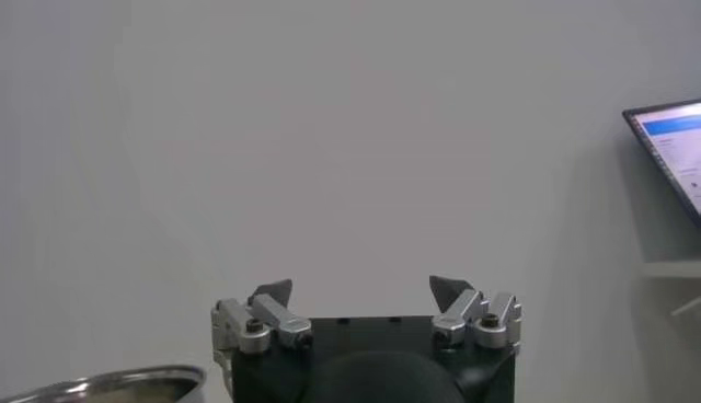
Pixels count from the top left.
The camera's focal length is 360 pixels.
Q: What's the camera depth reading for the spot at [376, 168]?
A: about 0.603 metres
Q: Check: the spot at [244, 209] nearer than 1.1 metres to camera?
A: yep
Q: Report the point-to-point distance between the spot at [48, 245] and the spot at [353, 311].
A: about 0.493 metres
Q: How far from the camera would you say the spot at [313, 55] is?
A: about 0.615 metres
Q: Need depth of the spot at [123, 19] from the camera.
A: about 0.613 metres
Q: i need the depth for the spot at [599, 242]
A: about 0.618 metres
